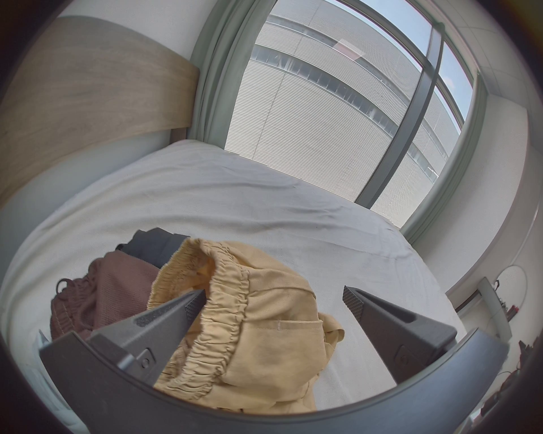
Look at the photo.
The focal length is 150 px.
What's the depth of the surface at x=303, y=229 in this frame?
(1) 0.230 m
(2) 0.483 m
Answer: 2
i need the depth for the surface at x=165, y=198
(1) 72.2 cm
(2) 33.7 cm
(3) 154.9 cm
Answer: 2
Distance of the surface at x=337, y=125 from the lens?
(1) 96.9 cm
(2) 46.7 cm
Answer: 1
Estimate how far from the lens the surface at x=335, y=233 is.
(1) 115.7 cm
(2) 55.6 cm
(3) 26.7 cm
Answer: 2
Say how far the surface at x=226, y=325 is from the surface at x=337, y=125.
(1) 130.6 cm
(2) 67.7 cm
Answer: 1
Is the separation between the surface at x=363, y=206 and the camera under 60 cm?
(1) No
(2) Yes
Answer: 1
